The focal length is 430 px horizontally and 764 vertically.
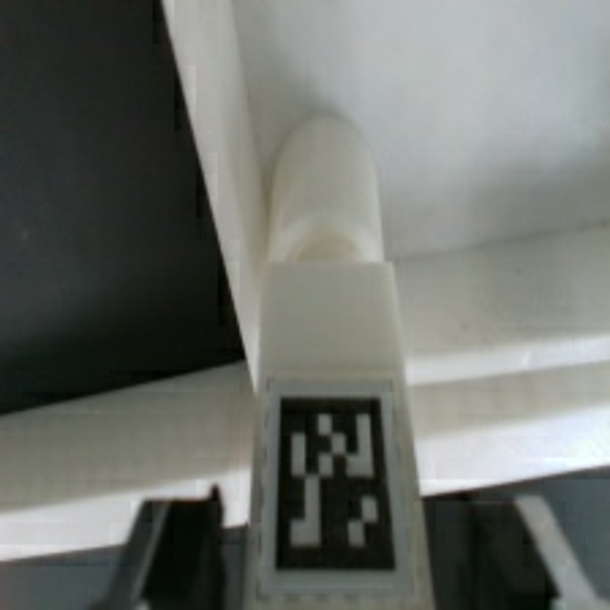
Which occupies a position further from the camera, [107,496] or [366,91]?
[107,496]

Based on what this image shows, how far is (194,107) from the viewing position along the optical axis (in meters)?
0.093

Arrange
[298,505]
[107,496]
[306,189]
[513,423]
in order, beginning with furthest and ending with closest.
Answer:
1. [107,496]
2. [513,423]
3. [306,189]
4. [298,505]

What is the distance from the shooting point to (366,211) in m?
0.114

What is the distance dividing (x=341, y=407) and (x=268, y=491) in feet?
0.049

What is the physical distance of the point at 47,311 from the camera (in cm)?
16.6

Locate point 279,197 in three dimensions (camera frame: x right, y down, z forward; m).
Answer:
(-0.009, -0.016, 0.121)

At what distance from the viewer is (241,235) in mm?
109

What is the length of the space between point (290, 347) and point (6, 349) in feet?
0.507

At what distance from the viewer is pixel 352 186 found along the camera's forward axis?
116mm

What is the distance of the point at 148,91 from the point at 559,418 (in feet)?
0.452

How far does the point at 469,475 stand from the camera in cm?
14.9

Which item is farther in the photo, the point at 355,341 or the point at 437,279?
the point at 437,279

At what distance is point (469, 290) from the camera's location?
142 mm

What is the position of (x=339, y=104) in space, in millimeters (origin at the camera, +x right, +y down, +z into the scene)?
(9, -32, 124)

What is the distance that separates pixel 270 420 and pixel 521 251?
0.348ft

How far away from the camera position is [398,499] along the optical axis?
6.7cm

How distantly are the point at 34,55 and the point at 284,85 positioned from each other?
0.072 metres

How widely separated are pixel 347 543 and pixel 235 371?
11.6cm

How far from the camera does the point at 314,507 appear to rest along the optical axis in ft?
0.216

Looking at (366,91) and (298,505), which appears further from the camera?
(366,91)

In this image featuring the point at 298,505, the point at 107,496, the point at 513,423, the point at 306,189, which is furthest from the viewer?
the point at 107,496

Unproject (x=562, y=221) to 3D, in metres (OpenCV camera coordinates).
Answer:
(0.081, -0.014, 0.138)
